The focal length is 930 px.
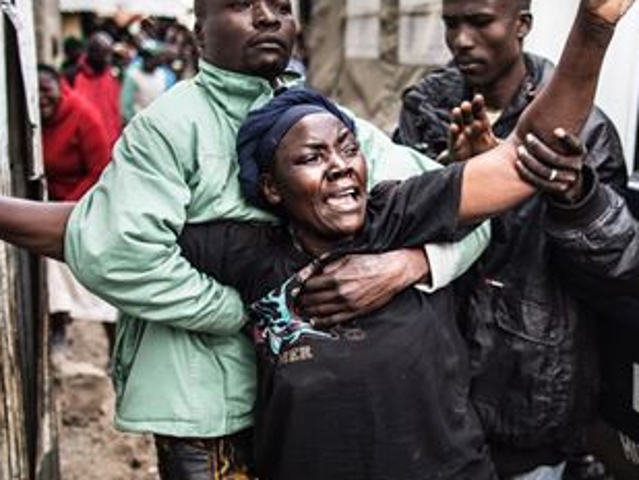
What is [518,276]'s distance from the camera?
2242mm

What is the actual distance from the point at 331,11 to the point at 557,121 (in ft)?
19.7

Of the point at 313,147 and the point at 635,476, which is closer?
the point at 313,147

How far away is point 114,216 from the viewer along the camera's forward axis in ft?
6.14

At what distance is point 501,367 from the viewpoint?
2236 mm

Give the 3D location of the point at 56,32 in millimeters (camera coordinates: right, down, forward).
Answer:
(-3990, -3200, 14839)

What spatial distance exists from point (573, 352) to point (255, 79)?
100 cm

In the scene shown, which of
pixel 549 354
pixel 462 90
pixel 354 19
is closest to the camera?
pixel 549 354

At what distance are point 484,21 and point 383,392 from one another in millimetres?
1150

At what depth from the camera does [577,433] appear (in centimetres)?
227

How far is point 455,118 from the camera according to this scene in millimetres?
1977

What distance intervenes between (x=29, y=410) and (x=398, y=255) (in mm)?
1798

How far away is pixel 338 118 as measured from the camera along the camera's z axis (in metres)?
1.93

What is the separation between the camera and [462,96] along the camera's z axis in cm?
263

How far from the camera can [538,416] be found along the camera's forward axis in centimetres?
220

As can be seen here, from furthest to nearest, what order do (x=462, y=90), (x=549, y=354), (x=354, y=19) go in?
(x=354, y=19), (x=462, y=90), (x=549, y=354)

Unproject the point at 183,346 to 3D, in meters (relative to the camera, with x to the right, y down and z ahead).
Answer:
(-0.29, 0.23, 2.06)

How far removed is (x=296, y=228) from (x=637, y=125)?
1.26m

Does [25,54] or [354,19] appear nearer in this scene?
[25,54]

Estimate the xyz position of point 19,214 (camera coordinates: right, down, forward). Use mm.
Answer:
(-613, -55, 2021)

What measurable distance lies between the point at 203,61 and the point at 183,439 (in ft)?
2.78

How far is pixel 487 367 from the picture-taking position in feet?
7.37

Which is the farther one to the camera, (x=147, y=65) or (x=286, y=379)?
(x=147, y=65)
